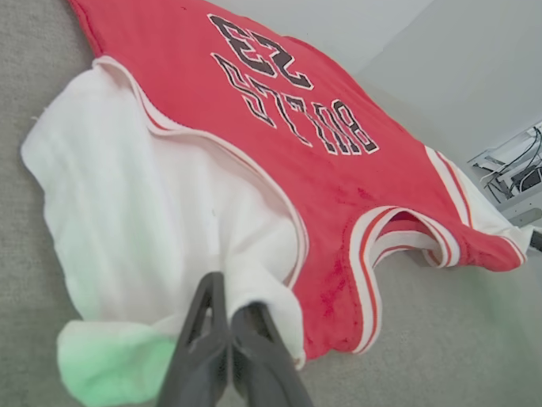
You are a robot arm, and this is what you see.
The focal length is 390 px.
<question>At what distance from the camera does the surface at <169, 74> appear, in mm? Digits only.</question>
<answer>233</answer>
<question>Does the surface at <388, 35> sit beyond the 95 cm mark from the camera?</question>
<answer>No.</answer>
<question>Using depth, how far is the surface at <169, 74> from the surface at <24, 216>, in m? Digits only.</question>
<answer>0.127</answer>
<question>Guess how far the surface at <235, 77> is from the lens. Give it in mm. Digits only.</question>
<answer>283</answer>
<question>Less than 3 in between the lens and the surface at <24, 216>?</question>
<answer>No.</answer>
